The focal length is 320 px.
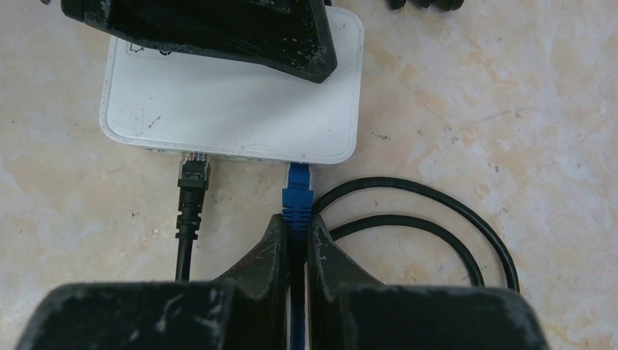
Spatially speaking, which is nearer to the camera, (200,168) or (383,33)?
(200,168)

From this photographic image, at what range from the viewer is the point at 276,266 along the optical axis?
86mm

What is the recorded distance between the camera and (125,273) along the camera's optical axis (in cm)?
14.3

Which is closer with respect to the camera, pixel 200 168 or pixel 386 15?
pixel 200 168

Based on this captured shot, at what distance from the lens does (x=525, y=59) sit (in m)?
0.170

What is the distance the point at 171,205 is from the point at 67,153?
0.052 m

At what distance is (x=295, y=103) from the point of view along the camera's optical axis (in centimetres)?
13.1

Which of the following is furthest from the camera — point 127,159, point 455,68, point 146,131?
point 455,68

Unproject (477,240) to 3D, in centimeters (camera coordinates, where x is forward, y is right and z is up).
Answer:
(16.4, 8.8, -3.3)

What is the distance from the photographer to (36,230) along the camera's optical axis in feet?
0.458

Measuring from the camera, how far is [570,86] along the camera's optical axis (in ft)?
0.568

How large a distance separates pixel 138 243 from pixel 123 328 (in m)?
0.130

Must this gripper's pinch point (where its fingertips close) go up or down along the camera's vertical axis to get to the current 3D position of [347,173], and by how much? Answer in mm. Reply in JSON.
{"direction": "up", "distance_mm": 22}

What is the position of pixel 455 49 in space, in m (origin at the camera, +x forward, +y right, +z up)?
(0.166, 0.078, 0.067)

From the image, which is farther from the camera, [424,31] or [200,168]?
[424,31]

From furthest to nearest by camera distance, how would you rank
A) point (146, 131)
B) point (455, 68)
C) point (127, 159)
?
point (455, 68) > point (127, 159) > point (146, 131)

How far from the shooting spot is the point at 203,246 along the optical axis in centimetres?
14.8

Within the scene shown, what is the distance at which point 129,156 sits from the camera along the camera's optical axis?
145 millimetres

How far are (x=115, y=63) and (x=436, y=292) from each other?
0.141 meters

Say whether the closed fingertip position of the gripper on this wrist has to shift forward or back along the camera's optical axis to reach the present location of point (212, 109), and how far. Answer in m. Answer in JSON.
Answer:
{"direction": "back", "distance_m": 0.021}

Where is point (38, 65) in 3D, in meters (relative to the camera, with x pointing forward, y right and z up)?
(0.142, -0.123, 0.051)

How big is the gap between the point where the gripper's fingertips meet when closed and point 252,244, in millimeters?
26

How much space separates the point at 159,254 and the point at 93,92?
3.18 inches

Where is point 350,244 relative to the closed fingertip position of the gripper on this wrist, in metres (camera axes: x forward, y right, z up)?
(0.007, 0.025, -0.013)

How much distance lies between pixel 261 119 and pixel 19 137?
112 mm

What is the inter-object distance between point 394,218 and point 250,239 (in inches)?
2.80

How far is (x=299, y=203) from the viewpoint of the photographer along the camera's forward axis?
0.132m
